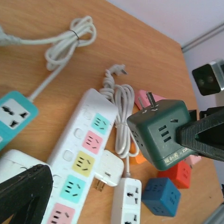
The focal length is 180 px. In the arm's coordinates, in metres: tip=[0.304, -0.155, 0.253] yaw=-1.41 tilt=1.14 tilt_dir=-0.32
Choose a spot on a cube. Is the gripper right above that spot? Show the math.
Cube: pixel (161, 134)
Spot straight below the gripper: (10, 192)
Offset right in the image ~ 0.064 m
Offset up in the image ~ 0.048 m
Image right, in the arm's axes = (cos(yaw), sin(yaw)) = (cos(-1.41), sin(-1.41)) = (0.160, -0.987)
Image up, in the arm's axes = (-sin(yaw), cos(yaw)) = (0.987, 0.160)
Move = offset right * image right + offset up * image up = 0.064 * (0.160, -0.987) + 0.048 * (0.987, 0.160) = (0.058, -0.055) m
Target = tip + move = (0.304, -0.155) + (0.058, -0.055) = (0.362, -0.210) m
Distance to move = sqrt(0.058**2 + (-0.055)**2) = 0.080 m
Lined up (within 0.02 m)? 0.080 >= 0.02, so no
